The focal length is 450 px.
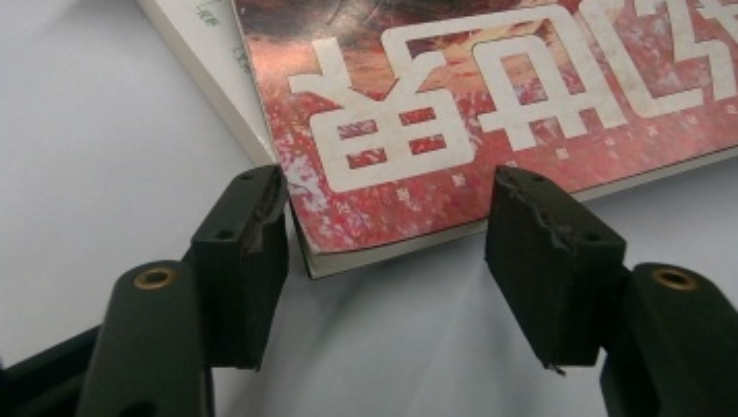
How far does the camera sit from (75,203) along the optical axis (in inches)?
4.47

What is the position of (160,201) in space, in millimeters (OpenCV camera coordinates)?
(-55, -2, 117)

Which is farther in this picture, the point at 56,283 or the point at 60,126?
the point at 60,126

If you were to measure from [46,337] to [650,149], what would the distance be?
0.15m

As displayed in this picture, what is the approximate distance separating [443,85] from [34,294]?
108 mm

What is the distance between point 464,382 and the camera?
103mm

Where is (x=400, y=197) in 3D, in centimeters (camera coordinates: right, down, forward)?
(0.7, -0.3, 9.9)

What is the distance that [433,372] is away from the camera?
103 mm

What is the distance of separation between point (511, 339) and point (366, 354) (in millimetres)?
36

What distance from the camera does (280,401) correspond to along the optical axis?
96 millimetres

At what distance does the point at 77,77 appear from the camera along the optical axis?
0.443 ft

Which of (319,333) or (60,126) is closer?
(319,333)

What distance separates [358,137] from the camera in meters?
0.10

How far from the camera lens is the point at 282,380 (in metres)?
0.10

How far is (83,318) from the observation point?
0.325ft

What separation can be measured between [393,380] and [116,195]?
0.278 ft

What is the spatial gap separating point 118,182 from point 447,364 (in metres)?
0.10

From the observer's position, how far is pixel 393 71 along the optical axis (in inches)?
4.31

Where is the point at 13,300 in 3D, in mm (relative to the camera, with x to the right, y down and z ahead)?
(-81, 21, 99)

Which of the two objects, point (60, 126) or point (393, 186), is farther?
point (60, 126)

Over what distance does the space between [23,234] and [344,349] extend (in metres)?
0.08
